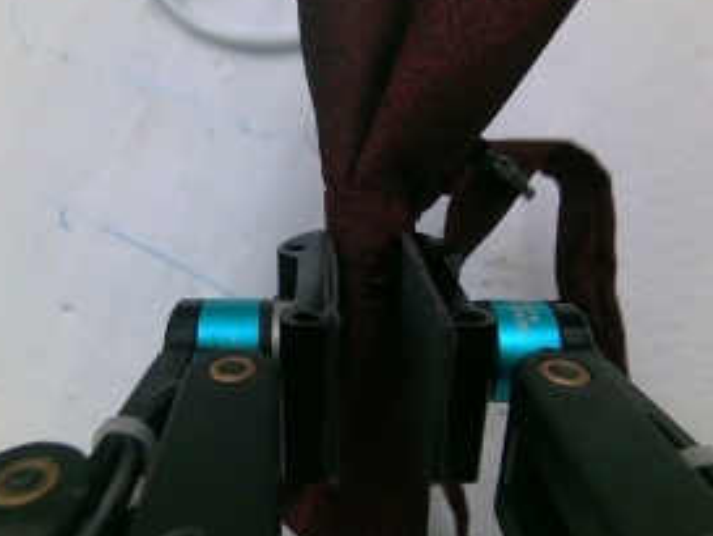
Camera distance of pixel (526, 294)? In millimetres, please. 166 mm
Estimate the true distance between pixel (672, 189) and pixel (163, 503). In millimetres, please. 158 mm
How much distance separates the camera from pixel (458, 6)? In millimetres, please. 82 mm
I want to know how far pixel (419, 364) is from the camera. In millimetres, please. 88 mm
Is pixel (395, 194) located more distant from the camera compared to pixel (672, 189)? no
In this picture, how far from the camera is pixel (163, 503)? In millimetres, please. 50 mm
